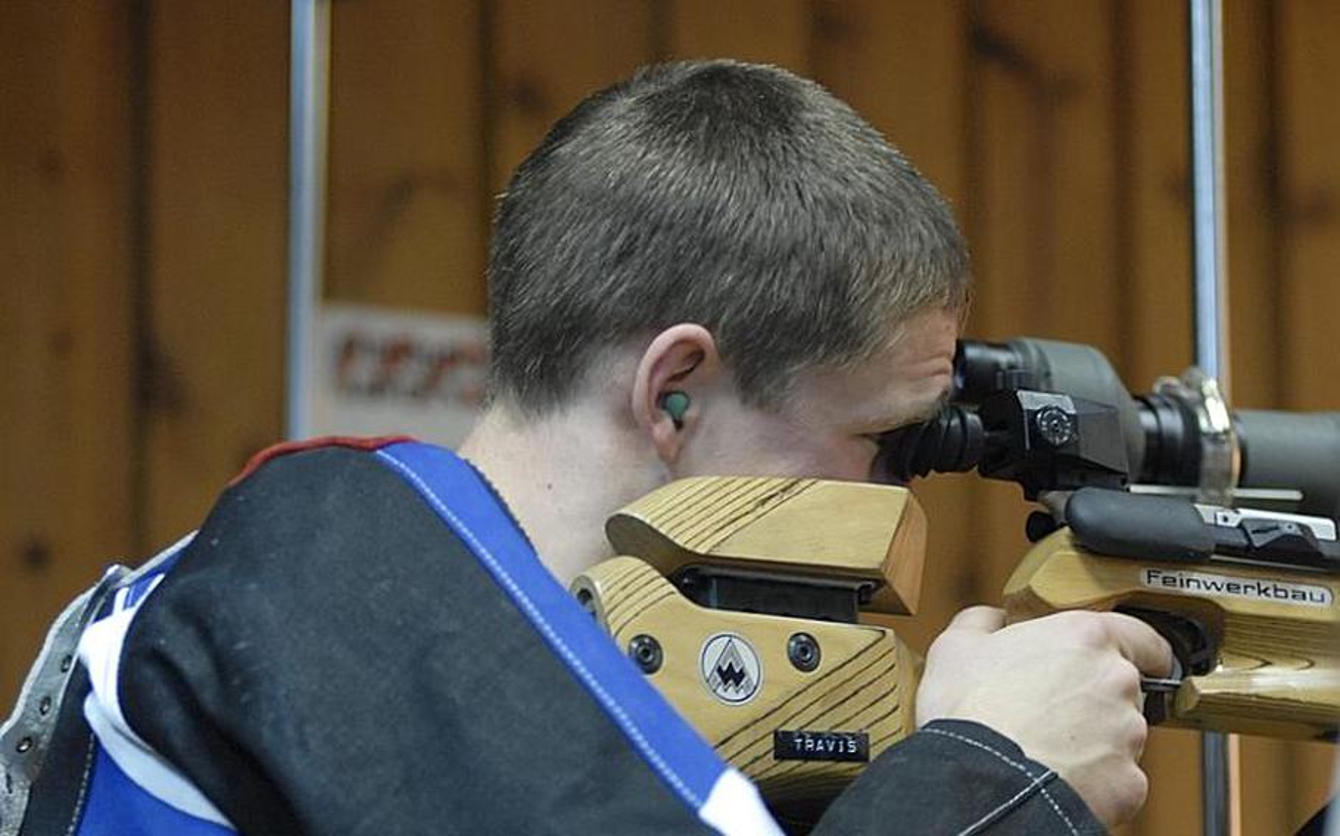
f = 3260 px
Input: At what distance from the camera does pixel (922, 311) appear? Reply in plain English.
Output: Maybe 5.0 ft.
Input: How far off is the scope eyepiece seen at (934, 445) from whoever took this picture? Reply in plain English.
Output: About 5.1 ft from the camera.
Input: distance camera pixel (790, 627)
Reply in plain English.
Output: About 4.6 ft from the camera.
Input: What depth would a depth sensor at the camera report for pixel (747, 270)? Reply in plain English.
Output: Somewhere near 4.9 ft.
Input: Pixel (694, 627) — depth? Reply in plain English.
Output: 4.5 ft from the camera.
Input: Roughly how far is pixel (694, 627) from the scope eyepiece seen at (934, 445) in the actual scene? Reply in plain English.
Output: About 0.7 ft apart.
